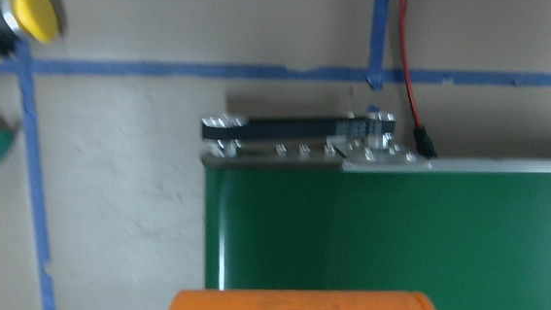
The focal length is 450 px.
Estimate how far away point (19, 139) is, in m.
0.300
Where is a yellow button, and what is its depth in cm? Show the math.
Pixel: (33, 9)
Endpoints: (16, 18), (50, 2)
Apparent span = sqrt((50 - 16)**2 + (18 - 2)**2) = 38 px
Physical span ~ 2.2 cm
Distance = focal length * physical span / apparent span = 450 * 2.2 / 38 = 26.1 cm
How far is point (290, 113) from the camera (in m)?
0.295
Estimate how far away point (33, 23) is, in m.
0.267
